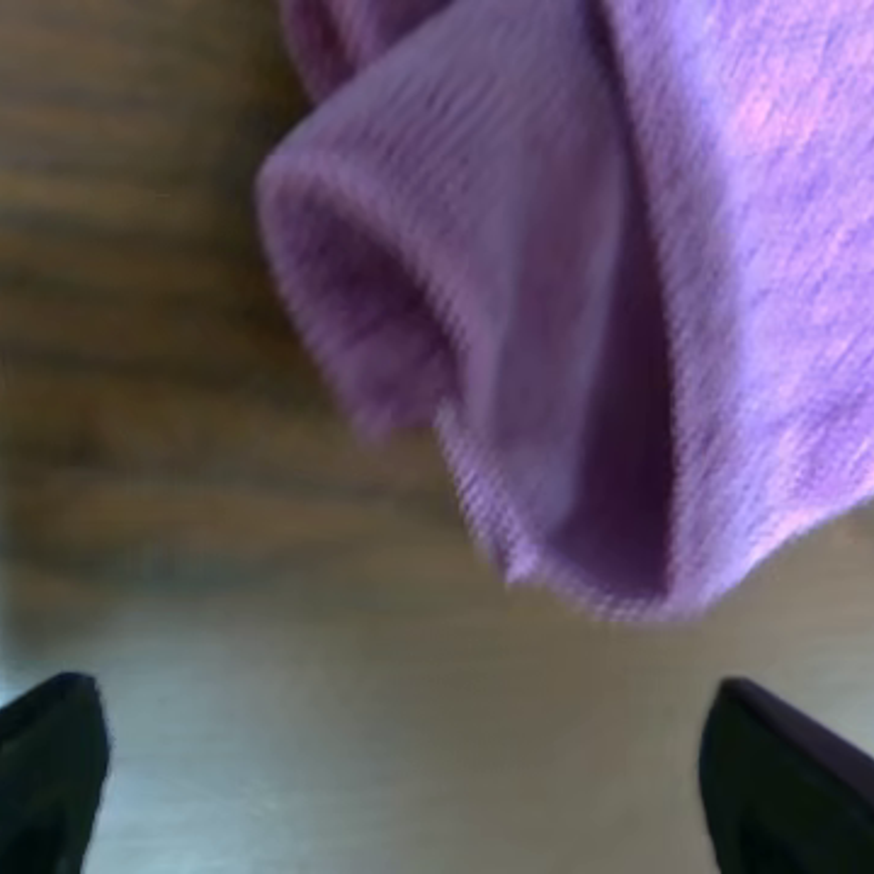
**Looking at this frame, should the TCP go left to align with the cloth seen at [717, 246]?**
no

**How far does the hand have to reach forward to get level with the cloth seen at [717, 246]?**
~3.8 cm

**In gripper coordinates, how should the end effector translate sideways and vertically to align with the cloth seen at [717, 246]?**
right: 4.5 cm and up: 4.8 cm

